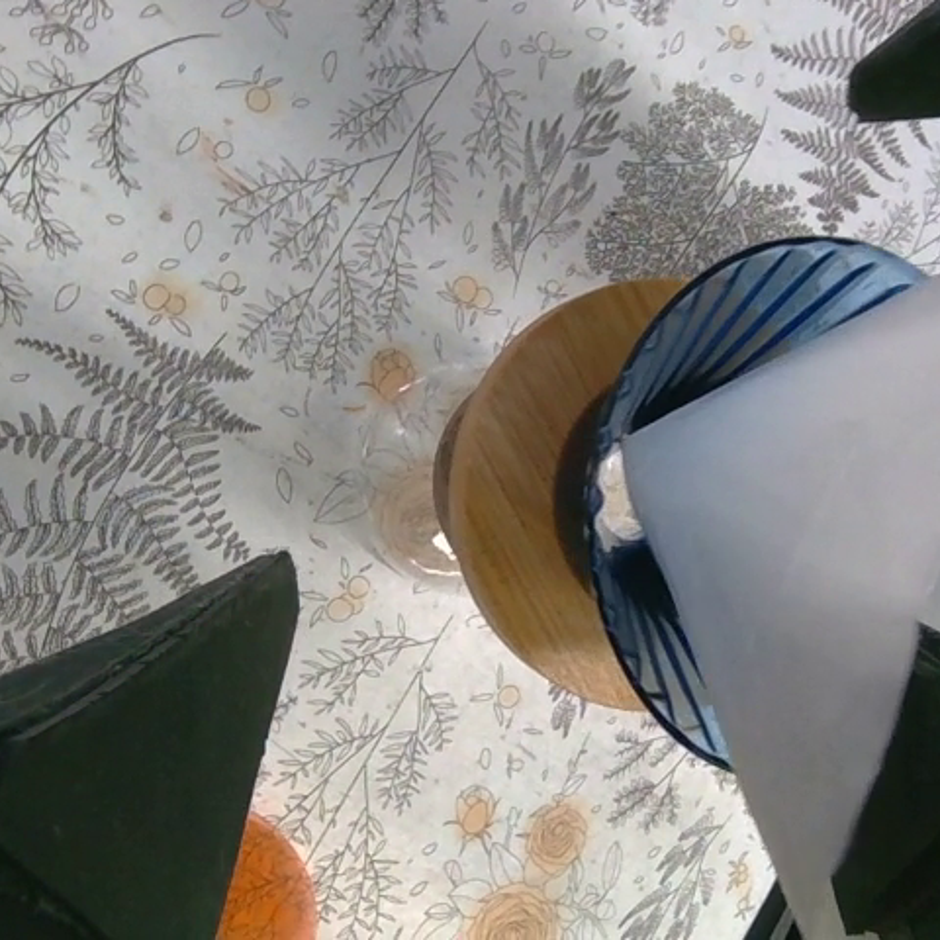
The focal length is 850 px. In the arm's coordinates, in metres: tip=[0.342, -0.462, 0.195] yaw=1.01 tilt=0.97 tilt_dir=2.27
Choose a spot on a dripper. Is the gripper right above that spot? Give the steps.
Dripper: pixel (729, 324)
Where the gripper would land: (471, 570)
Gap right in the picture ≈ 0.032 m
Gap up in the picture ≈ 0.046 m
Picture right, in the arm's axes = (cos(yaw), sin(yaw)) = (cos(1.01), sin(1.01)) = (0.532, 0.847)
Picture up, in the arm's axes = (-sin(yaw), cos(yaw)) = (-0.847, 0.532)
Move = gap right × picture right + gap up × picture up = 0.032 × (0.532, 0.847) + 0.046 × (-0.847, 0.532) = (-0.022, 0.052) m
New position = tip + move = (0.342, -0.462) + (-0.022, 0.052) = (0.320, -0.410) m
Distance to move = √((-0.022)² + 0.052²) = 0.056 m
Lined up (within 0.02 m)? 0.056 ≥ 0.02, so no
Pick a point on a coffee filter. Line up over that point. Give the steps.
Coffee filter: pixel (827, 568)
Where the gripper would land: (471, 570)
Gap right in the picture ≈ 0.019 m
Gap up in the picture ≈ 0.006 m
Picture right, in the arm's axes = (cos(yaw), sin(yaw)) = (cos(1.01), sin(1.01)) = (0.532, 0.847)
Picture up, in the arm's axes = (-sin(yaw), cos(yaw)) = (-0.847, 0.532)
Move = gap right × picture right + gap up × picture up = 0.019 × (0.532, 0.847) + 0.006 × (-0.847, 0.532) = (0.005, 0.019) m
New position = tip + move = (0.342, -0.462) + (0.005, 0.019) = (0.347, -0.443) m
Distance to move = √(0.005² + 0.019²) = 0.01965 m
Lined up before moving (within 0.02 m)? 0.01965 < 0.02, so yes
